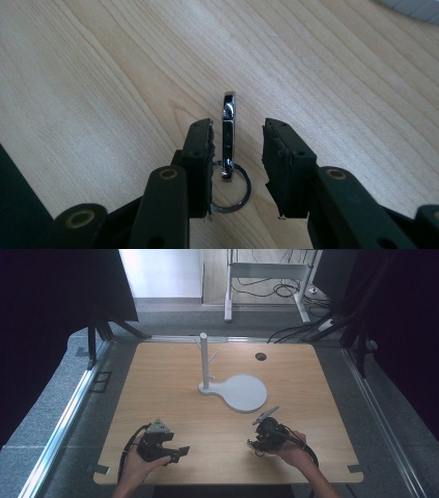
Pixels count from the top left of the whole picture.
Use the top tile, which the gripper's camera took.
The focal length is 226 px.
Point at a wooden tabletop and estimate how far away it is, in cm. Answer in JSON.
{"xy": [103, 77], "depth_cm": 14.3}
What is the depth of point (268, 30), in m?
0.138
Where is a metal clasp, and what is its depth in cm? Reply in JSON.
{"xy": [229, 136], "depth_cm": 10.3}
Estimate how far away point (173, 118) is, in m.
0.136
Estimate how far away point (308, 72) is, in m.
0.134
